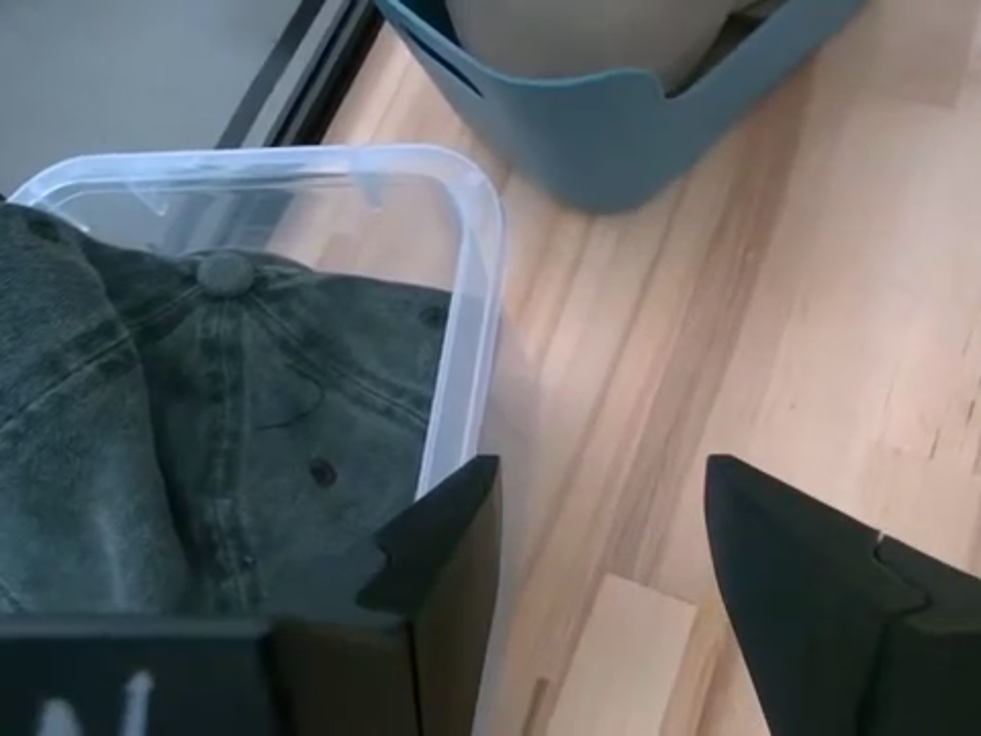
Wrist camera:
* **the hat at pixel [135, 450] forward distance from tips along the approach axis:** 5.3 cm.
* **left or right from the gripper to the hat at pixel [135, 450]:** Left.
